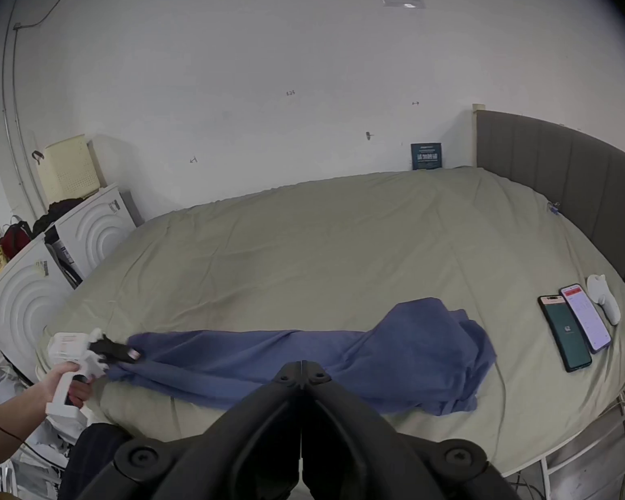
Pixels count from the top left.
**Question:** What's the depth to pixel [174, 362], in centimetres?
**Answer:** Looks like 32.2cm.

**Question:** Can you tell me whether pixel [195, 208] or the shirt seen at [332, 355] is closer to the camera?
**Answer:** The shirt seen at [332, 355], it seems.

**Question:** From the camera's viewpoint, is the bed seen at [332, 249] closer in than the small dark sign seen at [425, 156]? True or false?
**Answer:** true

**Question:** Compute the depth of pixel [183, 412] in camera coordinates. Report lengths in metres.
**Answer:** About 0.255m from the camera.

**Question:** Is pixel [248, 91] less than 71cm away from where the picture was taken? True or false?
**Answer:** false

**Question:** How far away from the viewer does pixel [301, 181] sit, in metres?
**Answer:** Somewhere near 1.222m.

